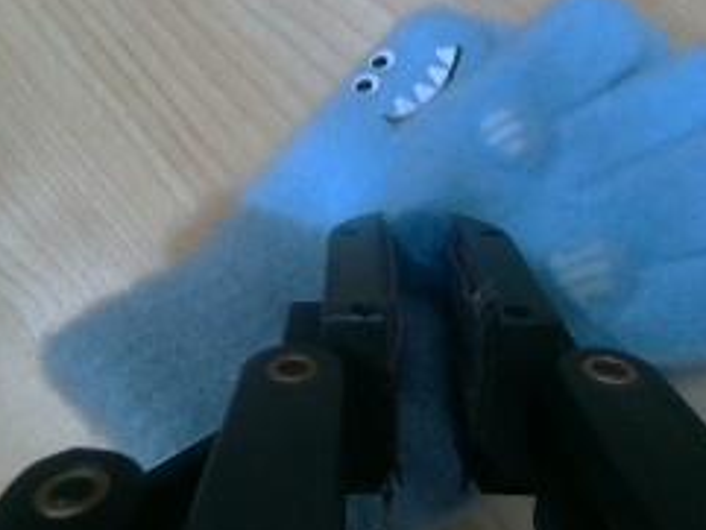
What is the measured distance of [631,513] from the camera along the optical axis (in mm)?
54

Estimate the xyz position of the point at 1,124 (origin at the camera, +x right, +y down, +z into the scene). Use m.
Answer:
(-0.082, -0.033, 0.147)

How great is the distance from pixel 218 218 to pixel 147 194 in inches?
0.68

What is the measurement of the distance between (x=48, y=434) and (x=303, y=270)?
0.206 ft

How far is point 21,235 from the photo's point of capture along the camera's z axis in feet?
0.454

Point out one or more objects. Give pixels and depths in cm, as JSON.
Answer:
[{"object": "blue glove", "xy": [549, 156], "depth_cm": 9.8}]

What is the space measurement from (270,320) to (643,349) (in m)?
0.055

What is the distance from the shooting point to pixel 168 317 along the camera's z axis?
10.7 centimetres

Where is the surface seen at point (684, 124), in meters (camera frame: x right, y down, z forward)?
(0.051, -0.022, 0.097)

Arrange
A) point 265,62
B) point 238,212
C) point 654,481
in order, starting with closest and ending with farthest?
point 654,481 < point 238,212 < point 265,62

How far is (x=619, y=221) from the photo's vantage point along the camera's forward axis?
0.306 feet

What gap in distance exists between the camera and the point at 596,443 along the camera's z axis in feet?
0.200

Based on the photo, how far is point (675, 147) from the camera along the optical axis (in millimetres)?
95

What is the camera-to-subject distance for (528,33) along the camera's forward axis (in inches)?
4.34

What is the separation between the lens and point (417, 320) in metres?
0.096

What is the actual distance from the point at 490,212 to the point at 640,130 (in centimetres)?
2.6

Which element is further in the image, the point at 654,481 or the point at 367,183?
the point at 367,183

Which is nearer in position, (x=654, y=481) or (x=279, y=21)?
(x=654, y=481)
